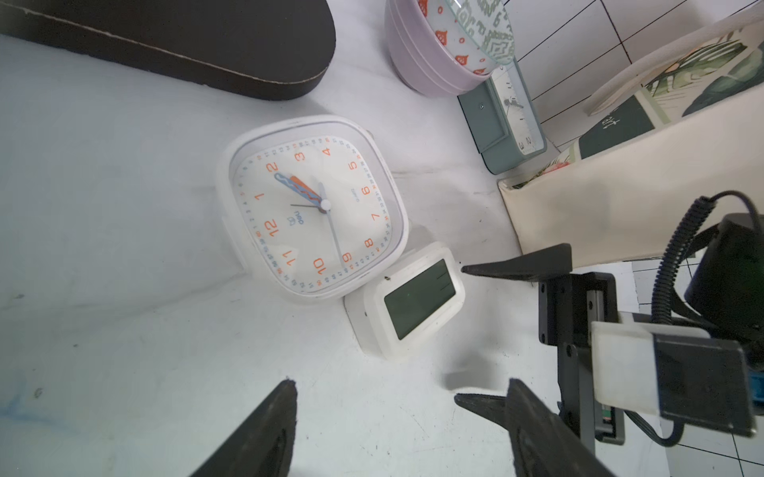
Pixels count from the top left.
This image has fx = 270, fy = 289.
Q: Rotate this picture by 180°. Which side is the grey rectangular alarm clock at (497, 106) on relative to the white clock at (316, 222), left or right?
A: Left
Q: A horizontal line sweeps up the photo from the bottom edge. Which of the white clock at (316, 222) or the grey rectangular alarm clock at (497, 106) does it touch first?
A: The white clock
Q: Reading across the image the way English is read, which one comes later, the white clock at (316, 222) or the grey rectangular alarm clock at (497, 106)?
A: The grey rectangular alarm clock
